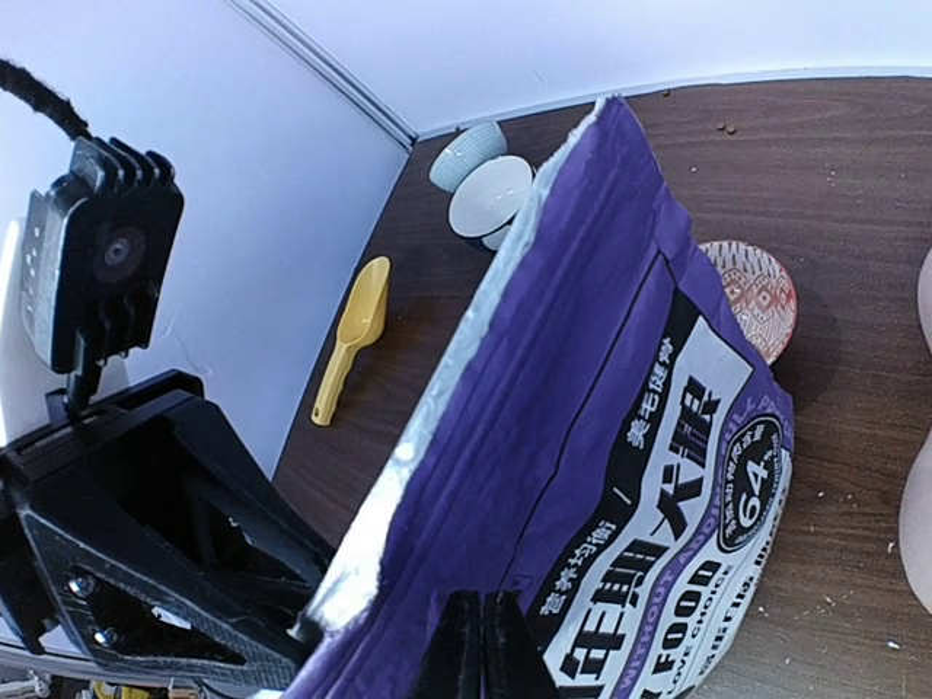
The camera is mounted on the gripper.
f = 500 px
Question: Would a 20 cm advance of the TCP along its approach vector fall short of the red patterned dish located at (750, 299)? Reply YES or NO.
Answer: YES

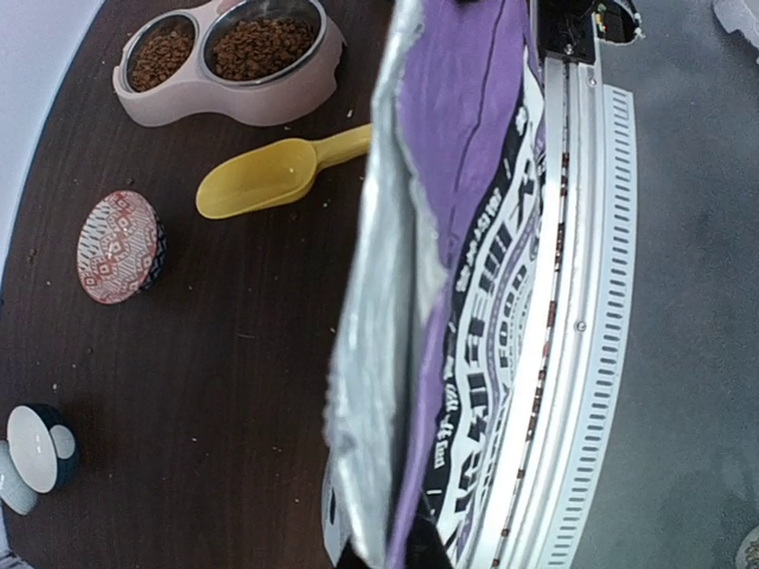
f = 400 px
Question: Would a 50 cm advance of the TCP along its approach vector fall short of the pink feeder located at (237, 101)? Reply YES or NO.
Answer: NO

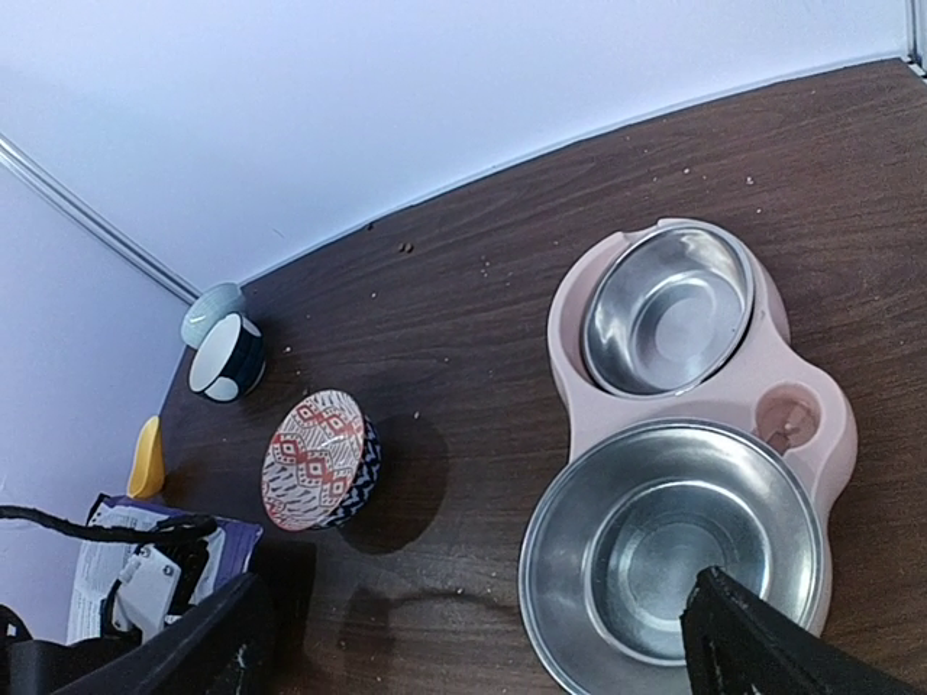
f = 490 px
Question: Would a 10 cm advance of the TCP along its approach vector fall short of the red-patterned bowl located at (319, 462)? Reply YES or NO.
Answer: YES

